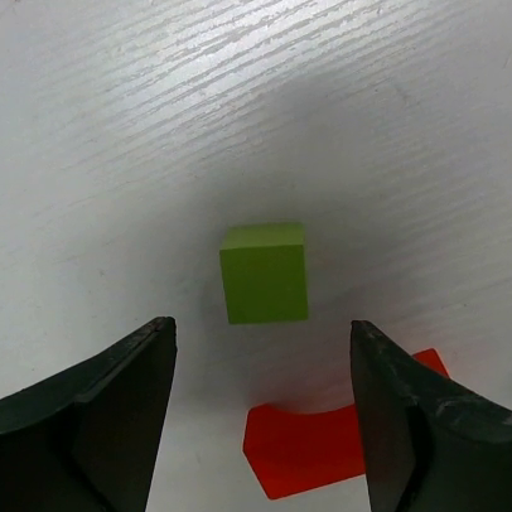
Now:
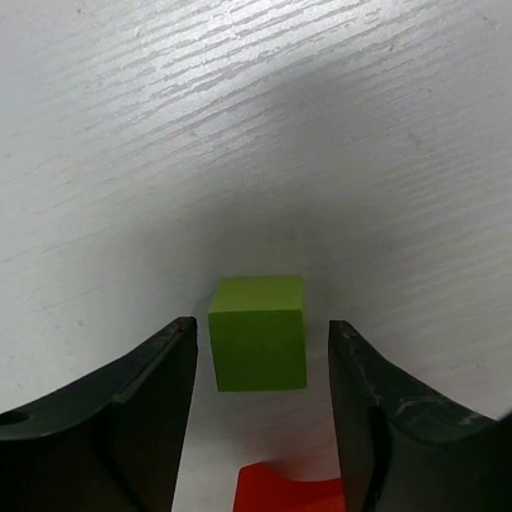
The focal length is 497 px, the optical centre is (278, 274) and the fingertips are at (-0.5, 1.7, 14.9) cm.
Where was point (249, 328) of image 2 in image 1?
[256, 264]
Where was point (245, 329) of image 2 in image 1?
[252, 266]
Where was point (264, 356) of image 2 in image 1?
[270, 290]
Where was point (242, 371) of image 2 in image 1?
[251, 304]
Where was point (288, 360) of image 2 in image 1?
[292, 292]
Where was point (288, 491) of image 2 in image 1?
[297, 424]
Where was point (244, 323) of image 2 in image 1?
[250, 260]
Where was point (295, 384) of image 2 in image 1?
[300, 315]
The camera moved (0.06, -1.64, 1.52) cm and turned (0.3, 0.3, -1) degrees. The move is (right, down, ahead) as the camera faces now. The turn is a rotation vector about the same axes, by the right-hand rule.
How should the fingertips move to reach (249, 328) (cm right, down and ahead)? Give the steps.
In image 1: (256, 264)
Lens distortion: small
Corrected for the turn = (256, 264) rotated by (-0.3, -0.3, 1) degrees = (254, 266)
Disparity in y = 266 − 328 = -62 px
Pixels from centre = 266 − 274 = -8 px
Depth = (focal length × move down − pixels from centre × move ahead) / disparity = (497 × (-1.64) − (-8) × 1.52) / (-62) = (-815.08 − (-12.16)) / (-62) = -802.92 / (-62) = 13.0 cm
Right of the camera = (x − centre x) × depth / focal length = (249 − 278) × 13.0 / 497 = -0.8 cm
Down from the camera = (y − centre y) × depth / focal length = (328 − 274) × 13.0 / 497 = 1.4 cm
Offset = (right, down, depth) − fingertips = (-0.8, 1.4, 13.0) − (-0.5, 1.7, 14.9) = (-0.3, -0.3, -1.9) cm
Would the fingertips close on that exact spot? maybe
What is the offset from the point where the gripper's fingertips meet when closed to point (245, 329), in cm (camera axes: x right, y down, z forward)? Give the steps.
In image 1: (252, 266)
Lens distortion: small
Corrected for the turn = (252, 266) rotated by (-0.3, -0.3, 1) degrees = (250, 268)
Disparity in y = 268 − 329 = -61 px
Pixels from centre = 268 − 274 = -6 px
Depth = (focal length × move down − pixels from centre × move ahead) / disparity = (497 × (-1.64) − (-6) × 1.52) / (-61) = (-815.08 − (-9.12)) / (-61) = -805.96 / (-61) = 13.2 cm
Right of the camera = (x − centre x) × depth / focal length = (245 − 278) × 13.2 / 497 = -0.9 cm
Down from the camera = (y − centre y) × depth / focal length = (329 − 274) × 13.2 / 497 = 1.5 cm
Offset = (right, down, depth) − fingertips = (-0.9, 1.5, 13.2) − (-0.5, 1.7, 14.9) = (-0.4, -0.2, -1.7) cm
Would the fingertips close on that exact spot? maybe
